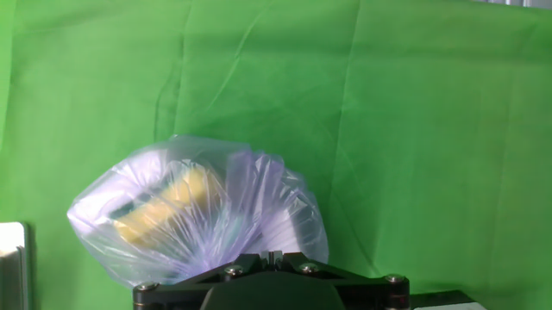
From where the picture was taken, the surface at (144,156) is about thirty-three centimetres away.
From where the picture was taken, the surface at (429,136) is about forty-four centimetres away.
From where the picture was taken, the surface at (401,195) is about forty-four centimetres away.
